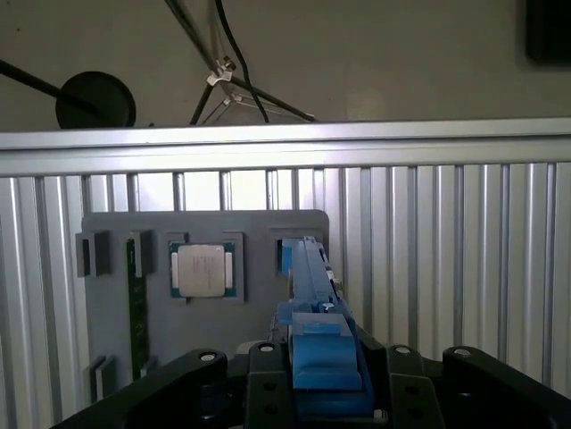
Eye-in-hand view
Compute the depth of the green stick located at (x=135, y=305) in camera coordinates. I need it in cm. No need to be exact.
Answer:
28 cm.
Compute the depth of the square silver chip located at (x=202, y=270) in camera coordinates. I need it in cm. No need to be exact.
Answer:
29 cm.
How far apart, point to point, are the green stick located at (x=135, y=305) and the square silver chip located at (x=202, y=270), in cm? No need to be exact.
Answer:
6 cm.
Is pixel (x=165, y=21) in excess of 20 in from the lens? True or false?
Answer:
True.
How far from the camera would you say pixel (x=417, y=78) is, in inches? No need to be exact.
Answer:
44 in.
